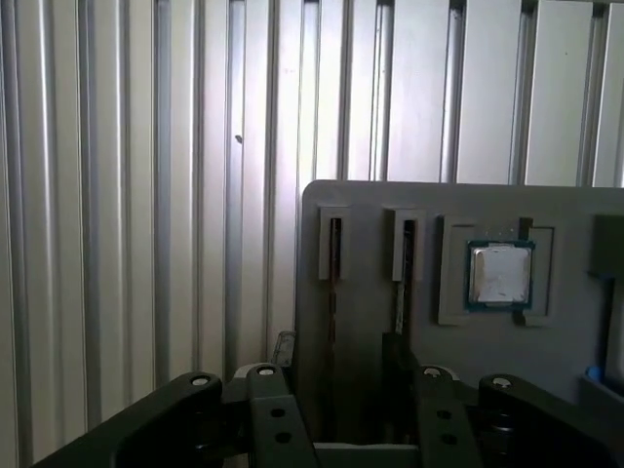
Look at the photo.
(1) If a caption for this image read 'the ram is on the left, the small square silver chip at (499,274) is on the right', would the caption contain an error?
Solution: no
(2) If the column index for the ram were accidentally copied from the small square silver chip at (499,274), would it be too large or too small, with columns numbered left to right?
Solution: too large
